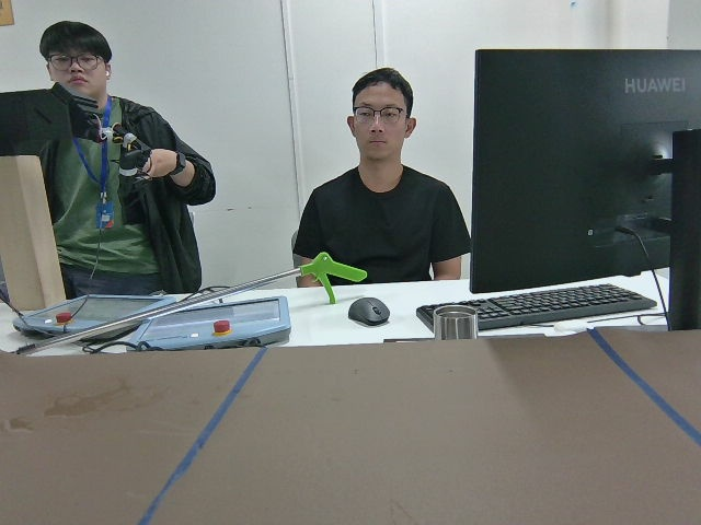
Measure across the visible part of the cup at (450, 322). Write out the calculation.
Actual size ≈ 5.4 cm
Endpoints: (434, 322), (477, 322)
Apparent size = 477 - 434 = 43 px
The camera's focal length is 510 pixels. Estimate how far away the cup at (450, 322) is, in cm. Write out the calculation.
Distance = focal length * actual size / apparent size = 510 * 5.4 / 43 = 64.0 cm
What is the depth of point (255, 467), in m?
0.389
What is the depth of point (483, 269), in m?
0.678
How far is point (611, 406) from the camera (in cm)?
44.1
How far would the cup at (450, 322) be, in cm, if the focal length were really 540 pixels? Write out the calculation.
Distance = focal length * actual size / apparent size = 540 * 5.4 / 43 = 67.8 cm
